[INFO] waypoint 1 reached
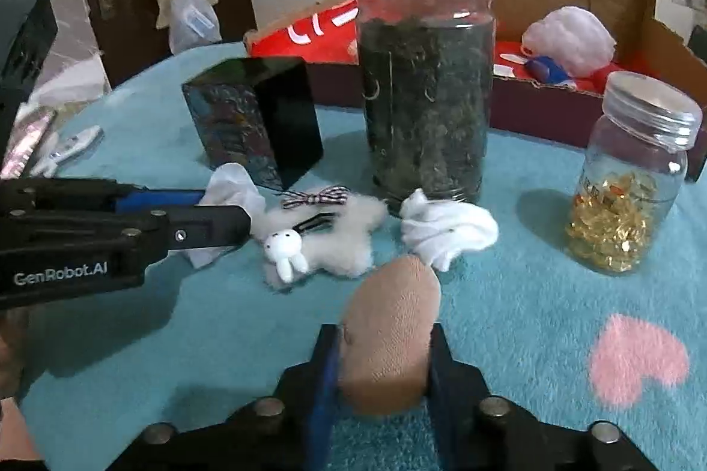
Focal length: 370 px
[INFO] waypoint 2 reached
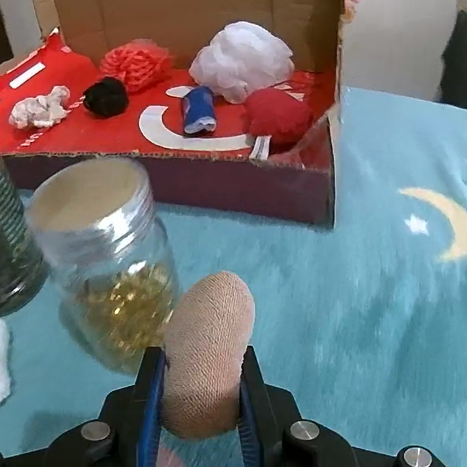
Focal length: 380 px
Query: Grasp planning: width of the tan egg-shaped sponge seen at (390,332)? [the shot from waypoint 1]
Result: Approximately 2.8 cm.
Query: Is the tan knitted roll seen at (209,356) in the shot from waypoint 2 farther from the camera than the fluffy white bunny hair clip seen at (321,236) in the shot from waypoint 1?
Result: Nope.
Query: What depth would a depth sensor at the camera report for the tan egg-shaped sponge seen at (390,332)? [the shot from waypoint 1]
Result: Approximately 10.6 cm.
